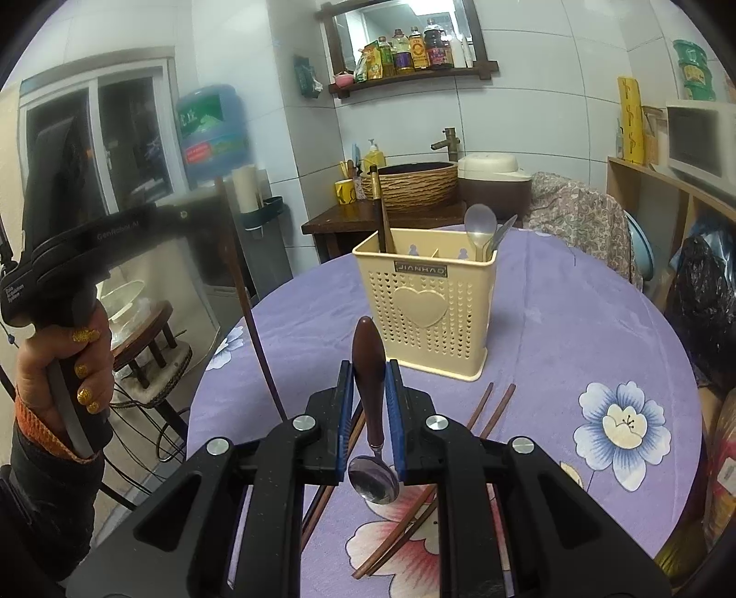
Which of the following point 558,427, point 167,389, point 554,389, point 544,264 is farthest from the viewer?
point 167,389

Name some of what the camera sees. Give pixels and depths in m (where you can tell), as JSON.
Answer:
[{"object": "spoon", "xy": [370, 405]}, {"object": "cream perforated caddy", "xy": [425, 305], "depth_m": 0.278}]

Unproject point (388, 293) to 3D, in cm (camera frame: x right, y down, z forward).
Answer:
(2.0, -0.3, 29.6)

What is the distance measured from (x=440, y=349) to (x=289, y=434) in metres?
0.257

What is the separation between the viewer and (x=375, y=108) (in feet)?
3.653

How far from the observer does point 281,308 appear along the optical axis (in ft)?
1.699

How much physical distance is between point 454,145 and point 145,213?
118.5cm

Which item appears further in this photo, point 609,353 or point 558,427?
point 609,353

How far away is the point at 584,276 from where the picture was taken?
16.53 inches

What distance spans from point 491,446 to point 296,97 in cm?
123.4

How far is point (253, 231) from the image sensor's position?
97.5 centimetres

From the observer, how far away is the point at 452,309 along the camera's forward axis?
0.265 meters

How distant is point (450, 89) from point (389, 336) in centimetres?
117.2

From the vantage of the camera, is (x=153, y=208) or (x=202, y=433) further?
(x=202, y=433)

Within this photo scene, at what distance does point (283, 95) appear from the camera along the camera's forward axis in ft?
2.772

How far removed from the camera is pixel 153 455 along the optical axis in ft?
2.620

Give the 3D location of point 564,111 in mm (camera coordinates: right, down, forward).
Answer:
(835, -790, 791)

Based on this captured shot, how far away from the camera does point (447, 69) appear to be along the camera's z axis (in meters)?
0.831
